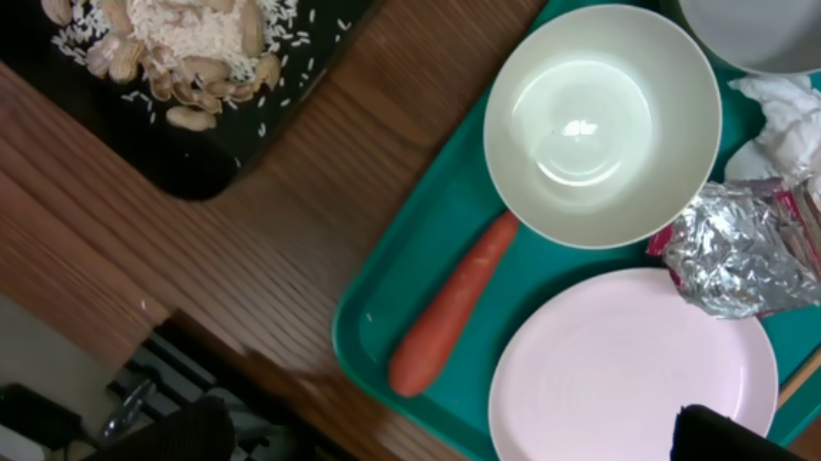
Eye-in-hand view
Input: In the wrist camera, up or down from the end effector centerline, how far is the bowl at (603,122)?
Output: Up by 2.4 cm.
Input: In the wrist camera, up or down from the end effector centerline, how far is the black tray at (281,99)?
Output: Up by 3.7 cm.
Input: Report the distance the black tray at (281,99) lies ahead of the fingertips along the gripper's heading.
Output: 21.2 cm.
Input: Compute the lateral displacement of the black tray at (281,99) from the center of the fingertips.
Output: Left by 10.0 cm.
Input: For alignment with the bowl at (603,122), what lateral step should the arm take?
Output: Right by 8.8 cm.
